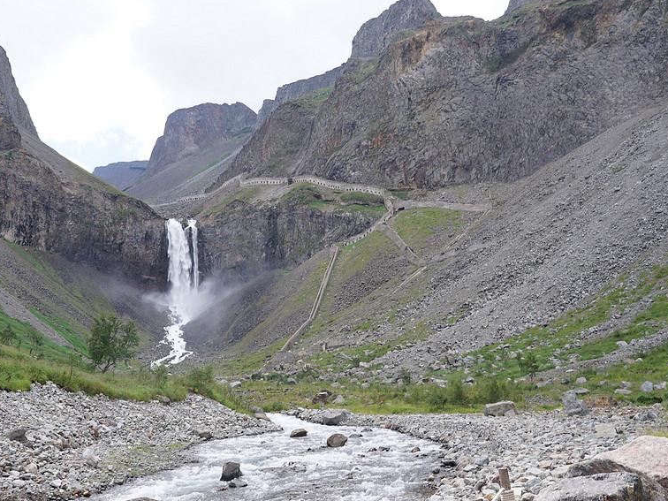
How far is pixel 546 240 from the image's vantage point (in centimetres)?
6716

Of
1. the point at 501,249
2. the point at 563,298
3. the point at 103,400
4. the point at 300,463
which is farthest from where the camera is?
the point at 501,249

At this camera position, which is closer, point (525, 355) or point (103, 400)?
point (103, 400)

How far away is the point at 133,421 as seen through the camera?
1060 inches

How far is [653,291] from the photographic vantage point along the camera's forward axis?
45.3m

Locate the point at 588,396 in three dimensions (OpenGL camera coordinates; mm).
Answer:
(16219, -9396, -32076)

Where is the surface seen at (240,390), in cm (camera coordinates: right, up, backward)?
(-1192, -1752, -5702)

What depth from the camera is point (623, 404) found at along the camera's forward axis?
95.9ft

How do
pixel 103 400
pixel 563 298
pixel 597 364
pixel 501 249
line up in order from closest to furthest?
pixel 103 400, pixel 597 364, pixel 563 298, pixel 501 249

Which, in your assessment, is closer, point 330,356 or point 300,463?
point 300,463

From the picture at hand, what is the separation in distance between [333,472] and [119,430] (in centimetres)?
1213

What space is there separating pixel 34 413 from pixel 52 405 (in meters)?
2.70

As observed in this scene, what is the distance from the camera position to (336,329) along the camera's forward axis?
245 ft

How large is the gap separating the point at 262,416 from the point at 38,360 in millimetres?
19119

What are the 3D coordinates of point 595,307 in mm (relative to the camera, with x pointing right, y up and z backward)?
(24758, -5396, -47631)

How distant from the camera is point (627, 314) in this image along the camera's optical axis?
4395cm

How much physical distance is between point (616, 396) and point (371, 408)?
19.7 meters

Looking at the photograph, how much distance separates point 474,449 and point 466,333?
32390mm

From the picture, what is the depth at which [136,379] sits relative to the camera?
39.6 metres

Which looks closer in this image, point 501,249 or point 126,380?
point 126,380

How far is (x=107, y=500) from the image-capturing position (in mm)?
15528

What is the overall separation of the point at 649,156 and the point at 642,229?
22492 millimetres

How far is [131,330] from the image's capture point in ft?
156
